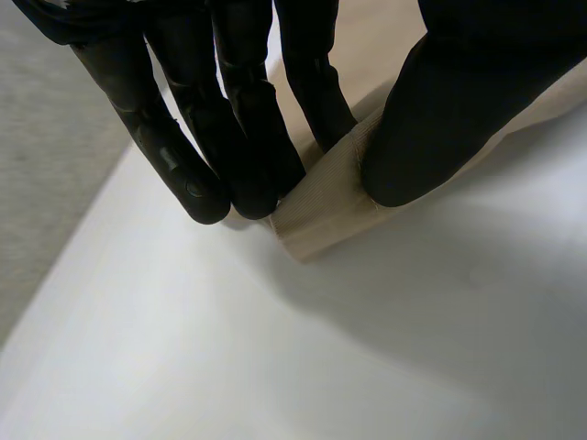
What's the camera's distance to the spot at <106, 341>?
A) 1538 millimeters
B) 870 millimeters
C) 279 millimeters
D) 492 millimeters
C)
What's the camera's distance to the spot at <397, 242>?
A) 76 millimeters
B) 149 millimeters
B)
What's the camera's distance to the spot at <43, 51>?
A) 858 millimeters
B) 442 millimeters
B)
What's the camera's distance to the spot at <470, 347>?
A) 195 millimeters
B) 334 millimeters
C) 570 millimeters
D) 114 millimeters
D)
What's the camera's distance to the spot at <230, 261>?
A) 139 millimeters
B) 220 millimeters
B)
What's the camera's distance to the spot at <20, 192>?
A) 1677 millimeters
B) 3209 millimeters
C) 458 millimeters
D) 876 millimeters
C)
